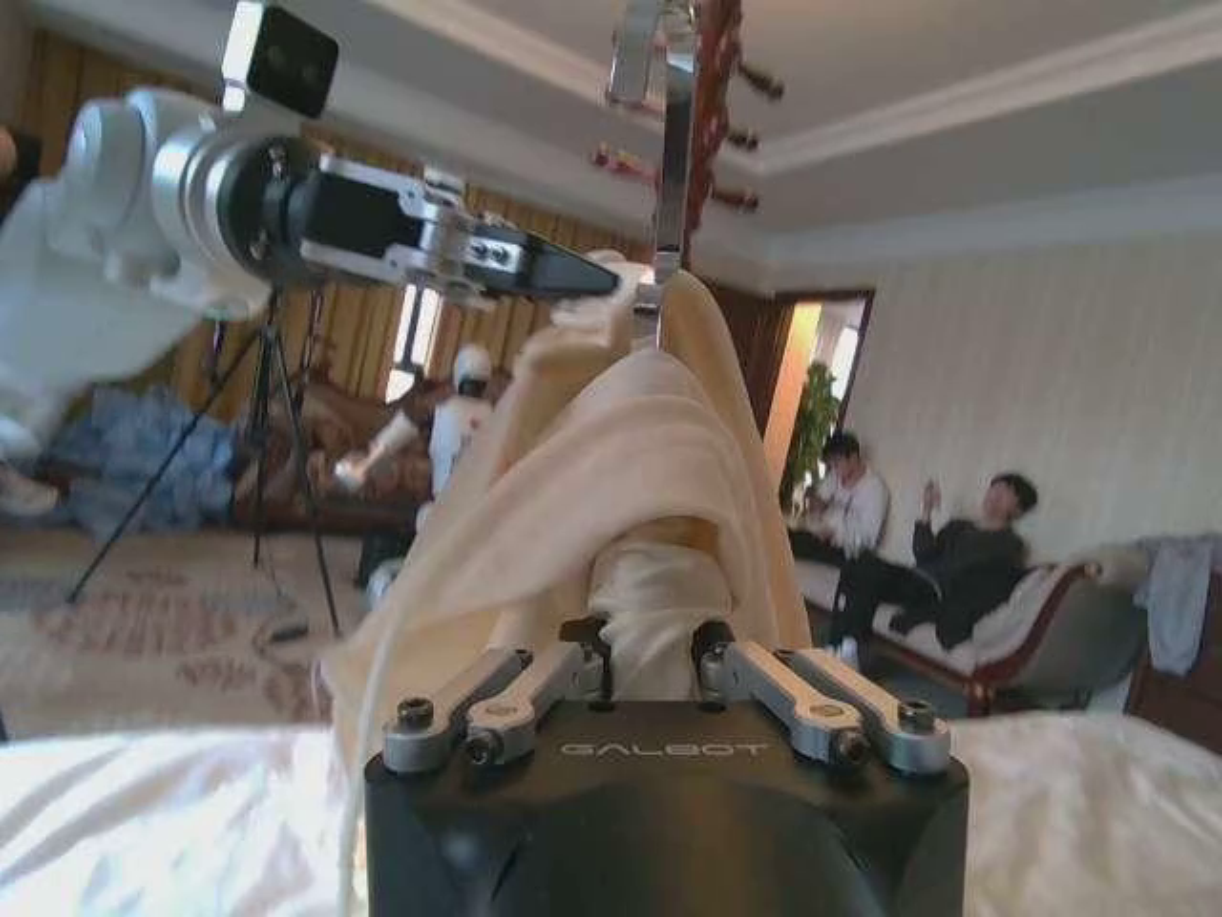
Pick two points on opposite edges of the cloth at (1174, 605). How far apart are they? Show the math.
True span ≈ 48.8 cm
Edge pixels: (1165, 671), (1184, 537)
Apparent span = √((1184 − 1165)² + (671 − 537)²) = 135 px
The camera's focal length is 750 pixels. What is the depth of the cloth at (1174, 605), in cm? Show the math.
Distance from the camera = focal length × true span ÷ apparent span = 750 × 48.8 ÷ 135 = 271.1 cm
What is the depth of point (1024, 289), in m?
3.796
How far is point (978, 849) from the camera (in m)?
0.811
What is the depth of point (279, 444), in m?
3.519
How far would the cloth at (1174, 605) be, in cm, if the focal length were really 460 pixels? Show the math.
Distance from the camera = focal length × true span ÷ apparent span = 460 × 48.8 ÷ 135 = 166.3 cm
